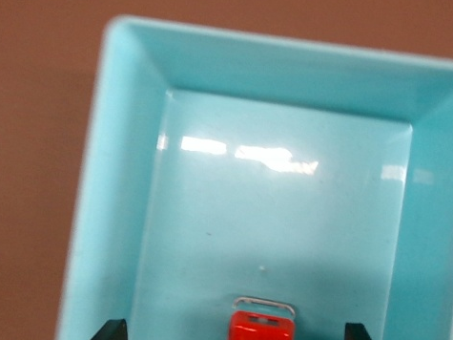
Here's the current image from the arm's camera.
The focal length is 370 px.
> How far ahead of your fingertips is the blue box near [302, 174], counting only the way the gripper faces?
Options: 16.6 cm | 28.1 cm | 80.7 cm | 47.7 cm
16.6 cm
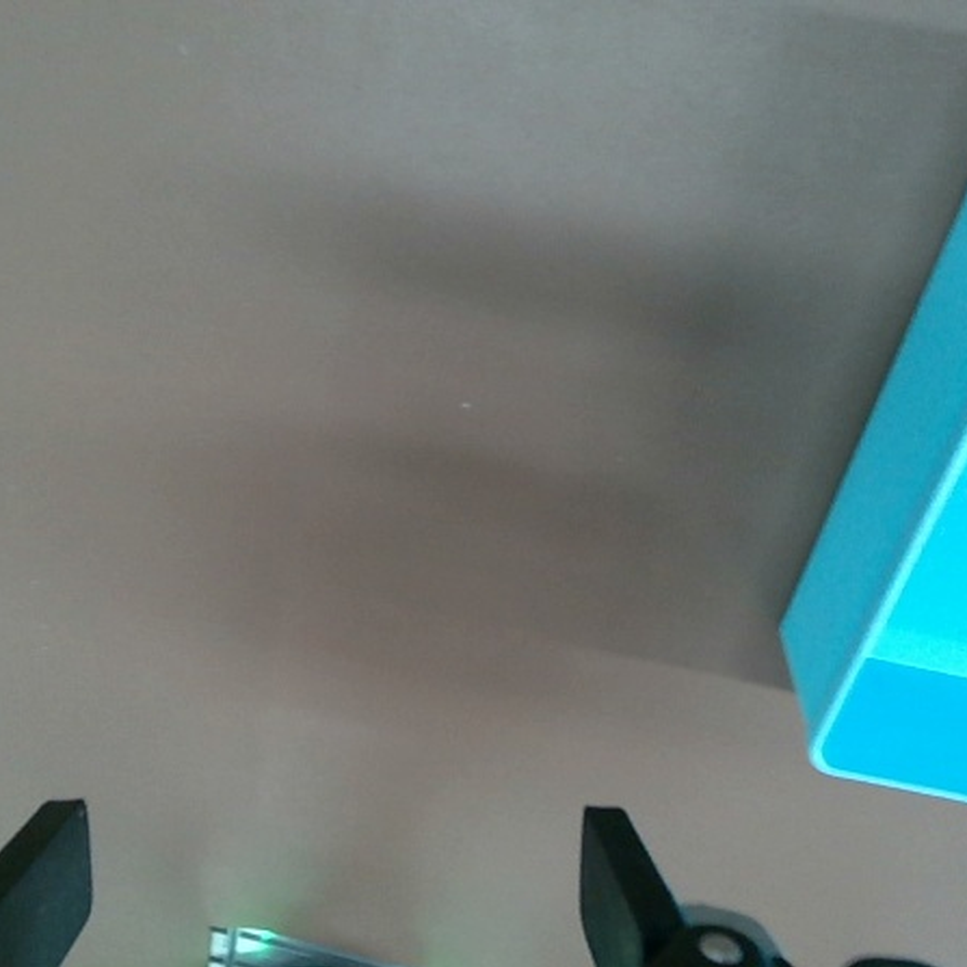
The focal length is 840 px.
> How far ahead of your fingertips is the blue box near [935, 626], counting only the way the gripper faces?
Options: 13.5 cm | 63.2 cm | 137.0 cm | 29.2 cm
29.2 cm
